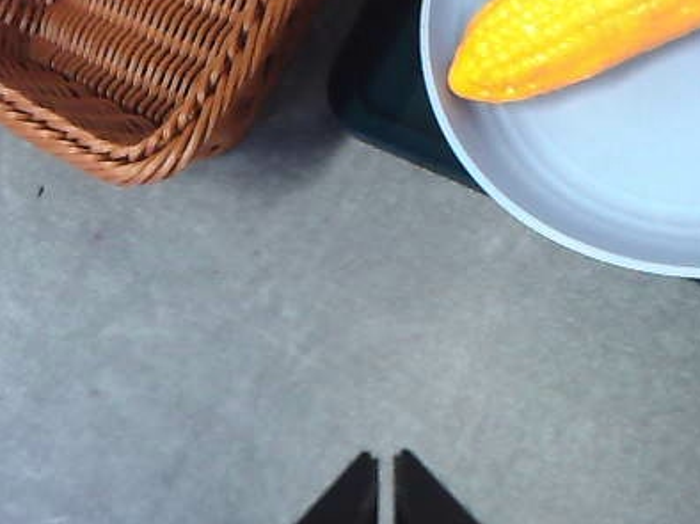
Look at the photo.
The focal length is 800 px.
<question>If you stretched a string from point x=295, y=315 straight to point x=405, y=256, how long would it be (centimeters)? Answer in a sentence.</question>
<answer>Taking depth into account, point x=295, y=315 and point x=405, y=256 are 4.8 cm apart.</answer>
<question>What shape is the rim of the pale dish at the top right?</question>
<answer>The visible part of its rim is curved, as on a round dish.</answer>
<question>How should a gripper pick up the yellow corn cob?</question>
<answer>Close the jaws gently across its narrow width, near the middle of its length.</answer>
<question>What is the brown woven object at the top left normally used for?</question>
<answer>Holding or carrying items</answer>
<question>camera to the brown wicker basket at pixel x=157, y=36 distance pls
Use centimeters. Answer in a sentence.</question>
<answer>In this image, the depth of the brown wicker basket at pixel x=157, y=36 is roughly 35.2 cm.</answer>
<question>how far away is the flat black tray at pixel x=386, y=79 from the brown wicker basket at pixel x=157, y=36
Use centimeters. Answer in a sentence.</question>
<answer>From the brown wicker basket at pixel x=157, y=36 to the flat black tray at pixel x=386, y=79 it is 10.6 cm.</answer>
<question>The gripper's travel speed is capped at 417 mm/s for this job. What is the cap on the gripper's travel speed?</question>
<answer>417 mm/s</answer>
